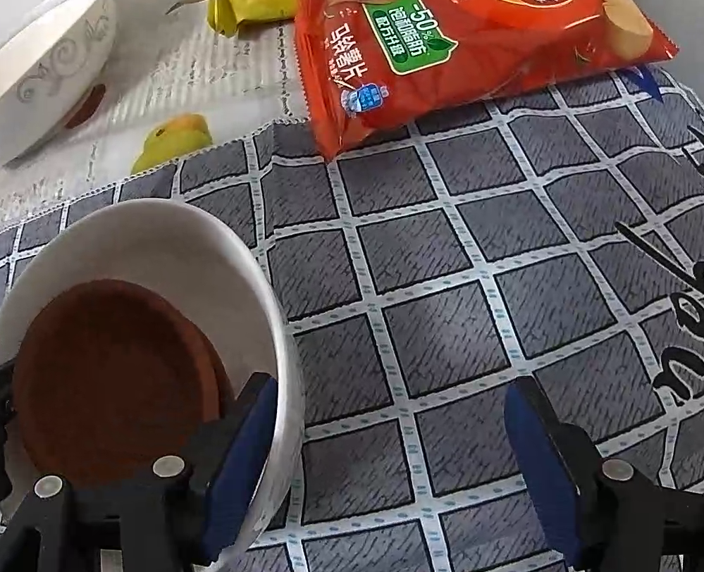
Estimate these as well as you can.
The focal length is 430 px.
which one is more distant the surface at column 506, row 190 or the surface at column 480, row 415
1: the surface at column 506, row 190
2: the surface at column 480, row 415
1
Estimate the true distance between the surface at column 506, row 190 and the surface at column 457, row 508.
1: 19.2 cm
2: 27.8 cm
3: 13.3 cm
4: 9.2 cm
3
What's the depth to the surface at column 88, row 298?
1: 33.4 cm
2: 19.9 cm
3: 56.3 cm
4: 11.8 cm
4
